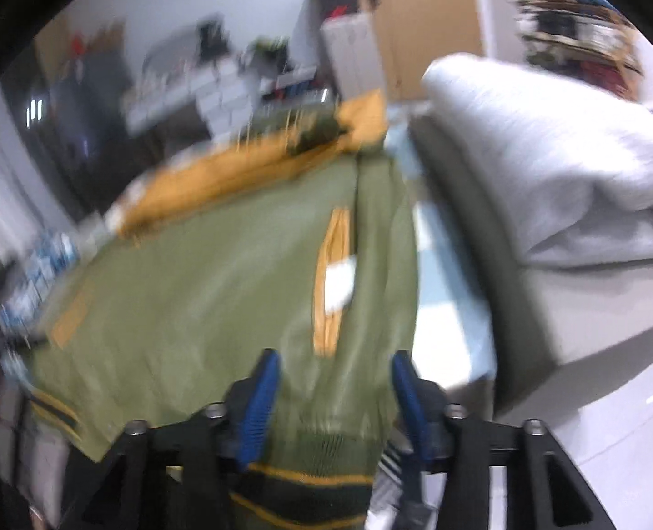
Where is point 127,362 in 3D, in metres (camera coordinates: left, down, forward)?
(0.181, 0.084, 0.197)

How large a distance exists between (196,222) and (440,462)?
1.136ft

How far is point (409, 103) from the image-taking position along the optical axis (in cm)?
182.0

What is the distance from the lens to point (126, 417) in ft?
0.54

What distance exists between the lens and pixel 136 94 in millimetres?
1334

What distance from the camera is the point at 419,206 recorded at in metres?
0.28

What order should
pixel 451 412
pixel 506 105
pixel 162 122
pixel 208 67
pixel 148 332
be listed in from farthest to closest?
pixel 162 122, pixel 208 67, pixel 148 332, pixel 506 105, pixel 451 412

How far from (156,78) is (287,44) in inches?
35.35

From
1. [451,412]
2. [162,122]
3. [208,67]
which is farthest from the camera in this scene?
[162,122]

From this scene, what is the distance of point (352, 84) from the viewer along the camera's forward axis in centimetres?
137.1

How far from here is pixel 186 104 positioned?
1.58m

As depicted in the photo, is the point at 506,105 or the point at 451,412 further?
the point at 506,105

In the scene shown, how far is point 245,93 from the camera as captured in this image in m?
1.44

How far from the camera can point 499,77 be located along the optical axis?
0.16 metres

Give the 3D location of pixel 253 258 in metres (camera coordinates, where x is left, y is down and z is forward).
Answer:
(0.062, -0.006, 0.237)

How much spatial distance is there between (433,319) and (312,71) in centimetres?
145.4

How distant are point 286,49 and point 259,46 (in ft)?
0.59

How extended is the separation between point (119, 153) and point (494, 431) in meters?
2.36

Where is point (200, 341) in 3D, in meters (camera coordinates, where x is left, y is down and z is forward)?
(0.100, 0.059, 0.201)

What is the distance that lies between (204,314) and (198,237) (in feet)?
0.38

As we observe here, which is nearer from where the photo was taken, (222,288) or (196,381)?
(196,381)

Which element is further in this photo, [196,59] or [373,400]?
[196,59]

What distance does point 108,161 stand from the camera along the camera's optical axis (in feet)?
5.21
